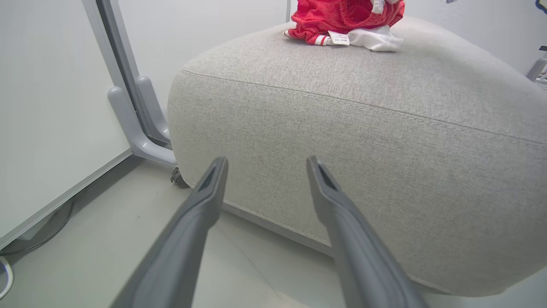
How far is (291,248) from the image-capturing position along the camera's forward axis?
0.44 metres

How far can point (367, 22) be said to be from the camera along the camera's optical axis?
0.914 ft

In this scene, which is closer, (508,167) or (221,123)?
(508,167)

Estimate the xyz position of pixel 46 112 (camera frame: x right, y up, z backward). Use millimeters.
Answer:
(-432, 67, -370)

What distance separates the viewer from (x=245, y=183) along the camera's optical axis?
32.0 centimetres

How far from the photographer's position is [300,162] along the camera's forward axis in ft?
0.84

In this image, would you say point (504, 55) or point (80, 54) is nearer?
point (80, 54)

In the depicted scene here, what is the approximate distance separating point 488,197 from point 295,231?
0.784 feet

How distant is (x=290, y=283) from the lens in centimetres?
39.0

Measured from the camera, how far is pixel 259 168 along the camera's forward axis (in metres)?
0.29

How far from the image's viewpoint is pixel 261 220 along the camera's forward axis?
0.38 m

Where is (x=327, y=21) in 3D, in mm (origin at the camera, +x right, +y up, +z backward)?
(74, 179, -294)

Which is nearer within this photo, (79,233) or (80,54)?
(80,54)

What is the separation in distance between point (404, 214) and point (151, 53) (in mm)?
657

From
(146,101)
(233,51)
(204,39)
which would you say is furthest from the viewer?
(204,39)

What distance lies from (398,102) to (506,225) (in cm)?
15.9

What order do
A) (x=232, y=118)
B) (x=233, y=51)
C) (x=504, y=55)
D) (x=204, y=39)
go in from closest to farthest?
(x=232, y=118)
(x=233, y=51)
(x=204, y=39)
(x=504, y=55)

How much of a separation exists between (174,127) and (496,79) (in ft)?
1.43

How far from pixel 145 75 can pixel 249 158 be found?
0.46 m

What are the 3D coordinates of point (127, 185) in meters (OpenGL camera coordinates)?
(-0.402, -0.103, -0.559)

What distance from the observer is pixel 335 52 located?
0.28m

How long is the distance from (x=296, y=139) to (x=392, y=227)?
15.6 centimetres

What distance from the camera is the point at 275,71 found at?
10.39 inches
